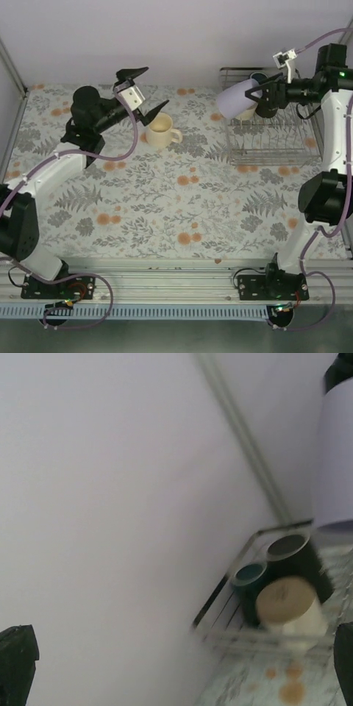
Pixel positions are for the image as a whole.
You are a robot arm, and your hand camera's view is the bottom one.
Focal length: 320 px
Between the black mug at column 289, row 547 and the dark green mug at column 248, row 574, the distance is 93mm.
Between point column 228, row 512 and point column 213, row 399, the distance is 256mm.
Between point column 52, row 379 and point column 24, row 488, the distance is 167mm.
Between point column 252, row 394 and point column 6, row 393, the distance is 492mm.
The distance between the lens and point column 255, row 473 is 773mm.
Comparing how far the dark green mug at column 248, row 574 and point column 52, row 379 are from the camera, the nearer is point column 52, row 379.
Point column 228, row 512 lies at roughly 686mm from the camera.
Compared with the black mug at column 289, row 547, point column 213, row 399 is farther from the lens by 151mm.
